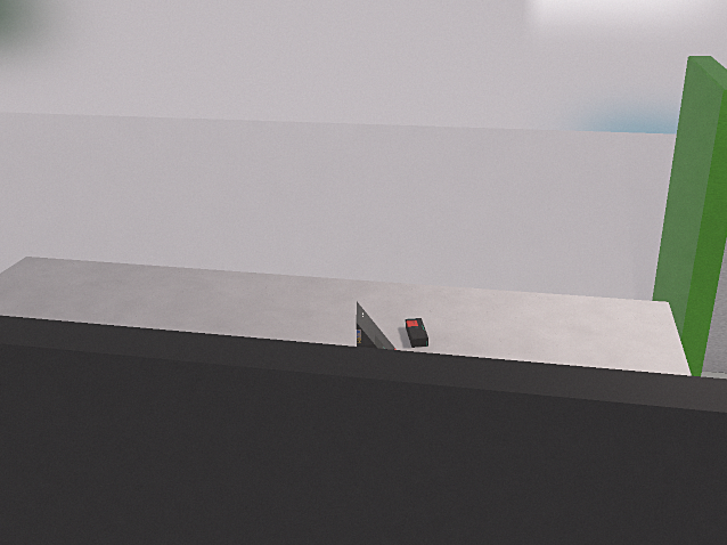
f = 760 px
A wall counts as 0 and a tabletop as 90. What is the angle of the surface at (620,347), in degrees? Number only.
90
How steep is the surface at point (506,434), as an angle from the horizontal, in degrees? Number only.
90
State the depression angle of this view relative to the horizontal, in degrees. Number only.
24
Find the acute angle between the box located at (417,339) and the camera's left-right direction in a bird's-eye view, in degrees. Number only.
84
